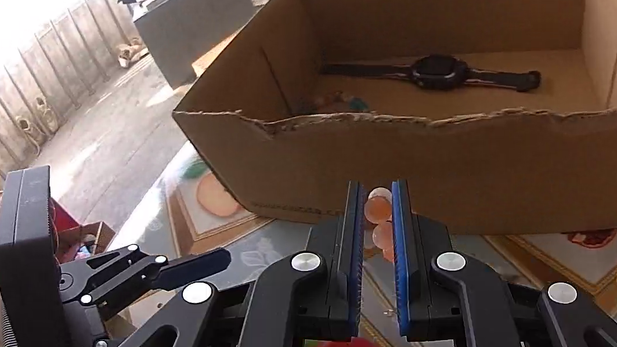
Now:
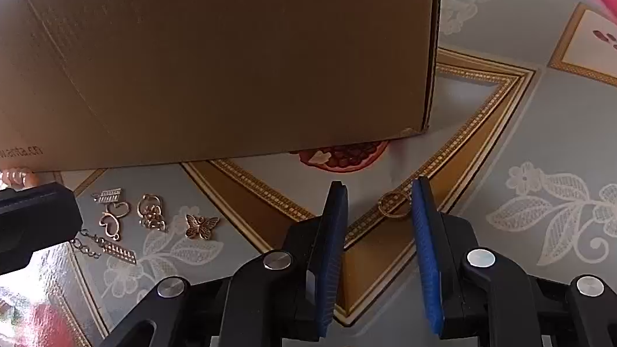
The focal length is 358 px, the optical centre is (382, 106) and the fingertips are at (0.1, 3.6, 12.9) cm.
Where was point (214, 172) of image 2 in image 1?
[510, 244]
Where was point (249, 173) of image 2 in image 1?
[536, 246]
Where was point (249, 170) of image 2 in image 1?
[536, 244]
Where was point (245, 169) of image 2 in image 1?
[533, 243]
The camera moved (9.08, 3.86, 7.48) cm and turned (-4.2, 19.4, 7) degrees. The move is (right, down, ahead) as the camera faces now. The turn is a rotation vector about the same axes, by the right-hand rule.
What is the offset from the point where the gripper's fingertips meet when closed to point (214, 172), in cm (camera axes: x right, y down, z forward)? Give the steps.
In image 1: (510, 244)
Lens distortion: too large to triangulate
Estimated depth ≈ 17.9 cm
Right of the camera ≈ -9.3 cm
Down from the camera ≈ 3.6 cm
Offset = (right, down, depth) - fingertips = (-9.3, 3.6, 17.9) - (0.1, 3.6, 12.9) = (-9.4, 0.0, 5.0) cm
Is that point where the fingertips would close? no
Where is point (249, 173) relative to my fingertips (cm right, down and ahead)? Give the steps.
In image 1: (536, 246)
Lens distortion: too large to triangulate
Estimated depth ≈ 17.7 cm
Right of the camera ≈ -7.0 cm
Down from the camera ≈ 3.5 cm
Offset = (right, down, depth) - fingertips = (-7.0, 3.5, 17.7) - (0.1, 3.6, 12.9) = (-7.1, -0.1, 4.8) cm
Is that point where the fingertips would close? no
